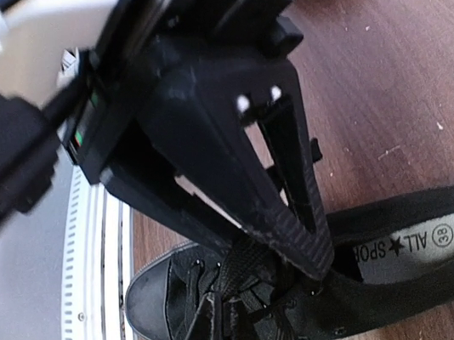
If the gripper's shell got scuffed by the shoe located at 155,306, which side, right or left in the camera's view, would the scuff most likely be on?
Options: right | left
left
Would cropping away the left half of this picture keep the shoe located at 155,306 in view?
Options: no | yes
no
